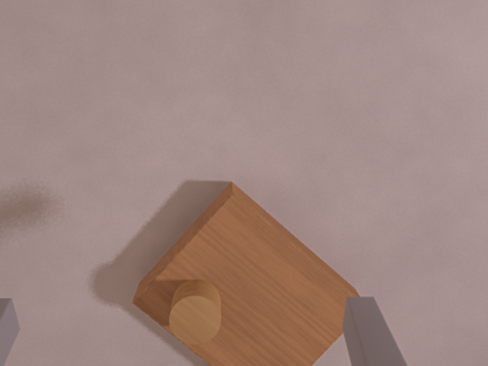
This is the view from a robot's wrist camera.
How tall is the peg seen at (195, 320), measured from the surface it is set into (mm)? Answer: 14
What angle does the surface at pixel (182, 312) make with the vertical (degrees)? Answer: 90
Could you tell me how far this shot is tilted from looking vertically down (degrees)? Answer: 13
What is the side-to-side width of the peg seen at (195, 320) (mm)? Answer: 18
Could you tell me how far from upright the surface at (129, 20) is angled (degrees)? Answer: 90
